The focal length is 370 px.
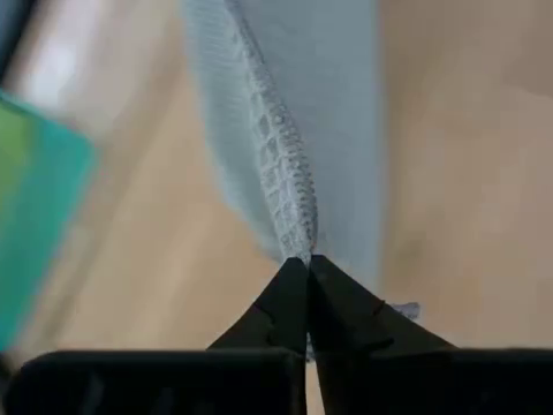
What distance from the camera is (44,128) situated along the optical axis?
1.026ft

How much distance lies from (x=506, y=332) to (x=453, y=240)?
2.42 inches

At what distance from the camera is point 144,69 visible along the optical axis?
0.352m

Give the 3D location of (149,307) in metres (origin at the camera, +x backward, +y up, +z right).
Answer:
(-0.313, -0.085, -0.109)

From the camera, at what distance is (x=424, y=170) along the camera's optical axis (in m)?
0.255

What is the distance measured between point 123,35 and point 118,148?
0.386 ft

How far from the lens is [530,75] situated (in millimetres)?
241

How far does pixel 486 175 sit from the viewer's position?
0.792 feet

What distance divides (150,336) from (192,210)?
4.40 inches

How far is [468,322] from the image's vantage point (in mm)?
233

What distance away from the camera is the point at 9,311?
359 millimetres

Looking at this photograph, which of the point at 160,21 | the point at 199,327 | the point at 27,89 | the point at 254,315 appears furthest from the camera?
the point at 27,89

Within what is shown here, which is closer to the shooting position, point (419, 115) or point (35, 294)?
point (419, 115)

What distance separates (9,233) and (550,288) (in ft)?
1.360

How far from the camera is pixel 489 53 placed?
25.1 cm

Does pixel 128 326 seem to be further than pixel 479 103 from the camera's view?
Yes

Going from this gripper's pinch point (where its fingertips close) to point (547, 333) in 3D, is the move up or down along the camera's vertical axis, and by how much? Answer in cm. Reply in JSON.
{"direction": "down", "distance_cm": 5.3}

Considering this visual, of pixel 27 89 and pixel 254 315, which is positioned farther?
pixel 27 89

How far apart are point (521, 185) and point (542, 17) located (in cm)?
10.9

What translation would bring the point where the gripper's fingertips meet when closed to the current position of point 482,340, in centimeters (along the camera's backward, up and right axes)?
(-12.0, -6.1, 11.9)

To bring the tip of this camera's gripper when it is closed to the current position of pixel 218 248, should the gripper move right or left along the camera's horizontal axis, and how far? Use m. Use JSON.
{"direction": "left", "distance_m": 0.053}

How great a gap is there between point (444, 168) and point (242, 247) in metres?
0.154

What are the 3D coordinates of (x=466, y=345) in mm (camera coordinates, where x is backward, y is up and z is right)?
(-231, -85, 117)

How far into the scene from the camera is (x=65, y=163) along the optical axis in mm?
343

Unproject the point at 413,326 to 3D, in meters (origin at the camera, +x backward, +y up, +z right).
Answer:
(-0.067, -0.021, 0.024)

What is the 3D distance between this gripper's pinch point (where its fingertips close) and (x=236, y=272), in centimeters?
18.7

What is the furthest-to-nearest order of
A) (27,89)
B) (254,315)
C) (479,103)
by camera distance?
(27,89) > (479,103) > (254,315)
